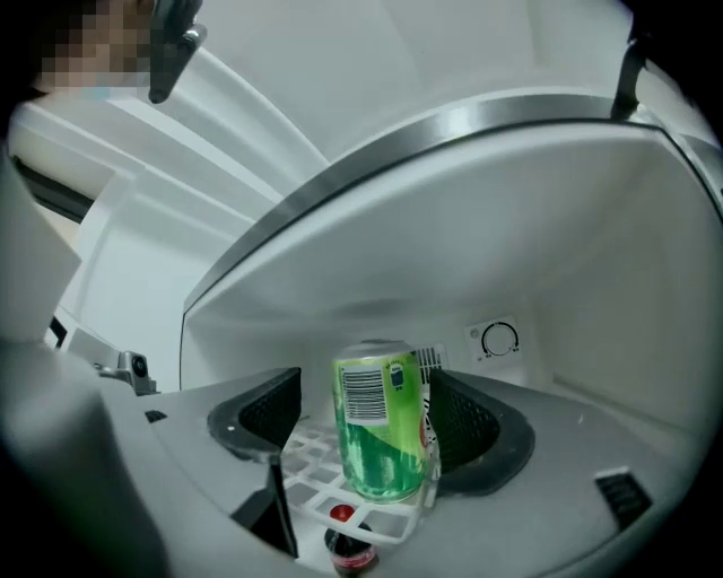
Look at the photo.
What's the distance to the round dial near (499, 339) from the camera position? In centimetres, please. Round it. Around 17 centimeters.
Tell me how far into the scene the spot at pixel (356, 272) sits, measured from the camera. In centimetres, please. Round it. Around 7 centimeters.
Which lies at the greater depth: the spot at pixel (486, 226) or the spot at pixel (299, 274)? The spot at pixel (299, 274).
By what amount is the spot at pixel (495, 365) deeper than the spot at pixel (388, 206)? In centimetres, please. Round it. Around 12 centimeters.
Is the gap between the camera and the spot at pixel (355, 266) smaller than 3 centimeters? Reply YES or NO. NO.
